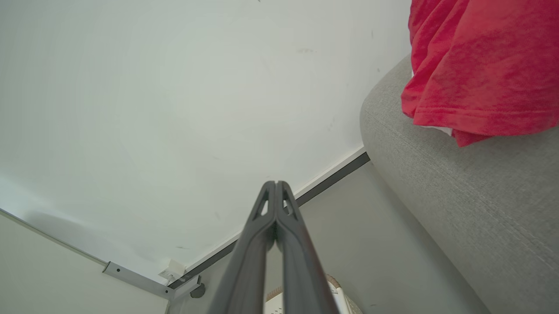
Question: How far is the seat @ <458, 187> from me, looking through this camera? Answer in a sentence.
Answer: The seat @ <458, 187> has a depth from the camera of 8.0 inches.

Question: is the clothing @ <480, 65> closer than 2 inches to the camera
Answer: No

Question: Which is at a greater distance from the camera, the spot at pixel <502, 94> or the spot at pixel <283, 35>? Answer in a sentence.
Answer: In terms of distance to the camera, between the spot at pixel <502, 94> and the spot at pixel <283, 35> the larger belongs to the spot at pixel <283, 35>.

